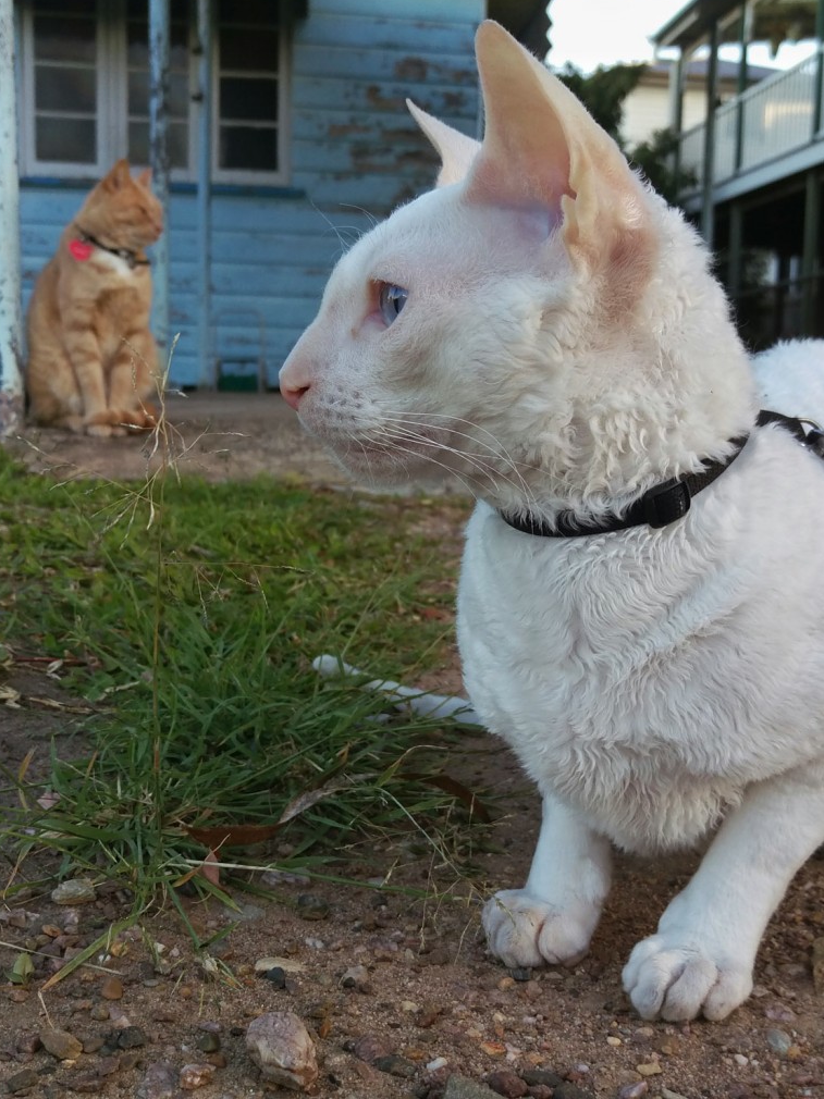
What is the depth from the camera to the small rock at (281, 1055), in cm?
44.4
